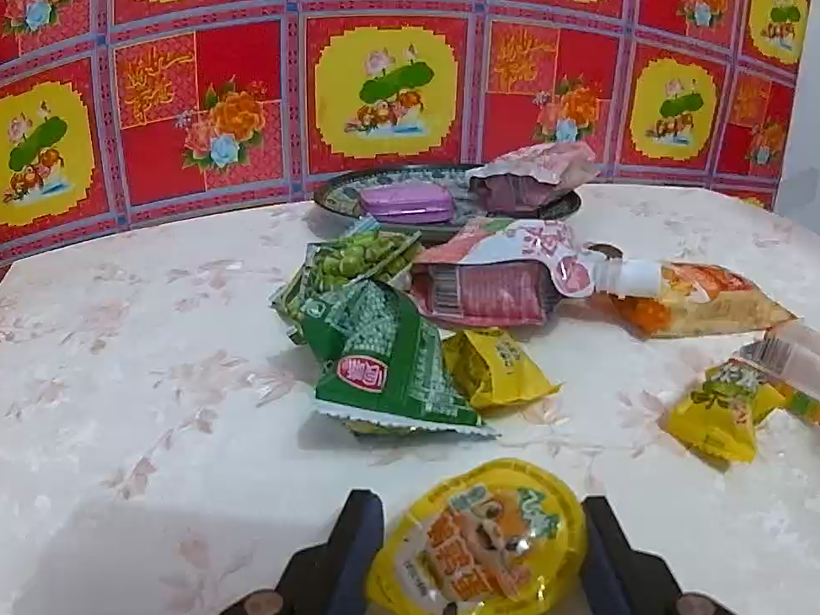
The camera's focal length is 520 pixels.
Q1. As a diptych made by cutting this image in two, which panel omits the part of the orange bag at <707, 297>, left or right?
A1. left

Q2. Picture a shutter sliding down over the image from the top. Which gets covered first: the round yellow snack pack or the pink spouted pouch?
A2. the pink spouted pouch

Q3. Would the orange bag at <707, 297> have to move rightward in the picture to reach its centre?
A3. no

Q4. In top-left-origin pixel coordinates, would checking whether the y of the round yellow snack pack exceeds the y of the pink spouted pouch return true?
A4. yes

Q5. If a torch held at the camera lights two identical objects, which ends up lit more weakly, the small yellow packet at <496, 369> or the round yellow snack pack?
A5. the small yellow packet

